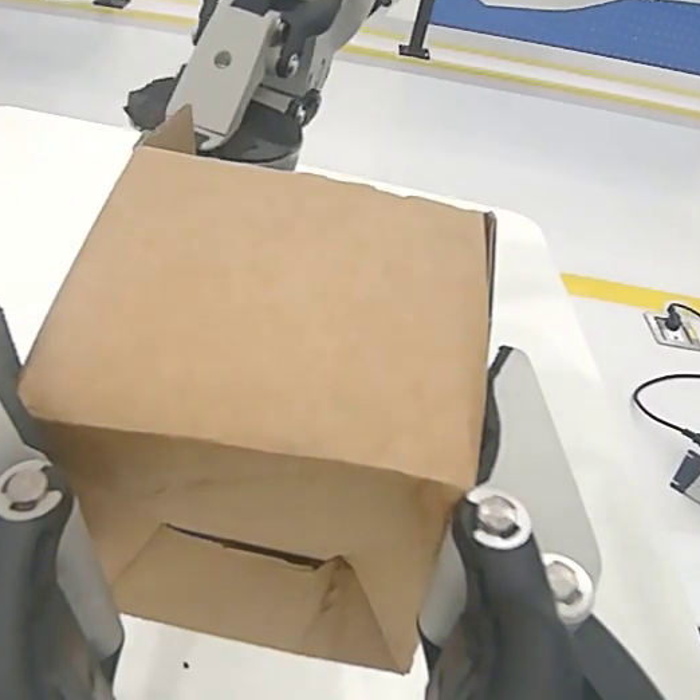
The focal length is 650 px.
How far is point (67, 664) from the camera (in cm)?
7.9
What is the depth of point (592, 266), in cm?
179.4
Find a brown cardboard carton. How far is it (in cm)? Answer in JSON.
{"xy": [255, 377], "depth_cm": 10.9}
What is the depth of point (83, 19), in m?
2.716
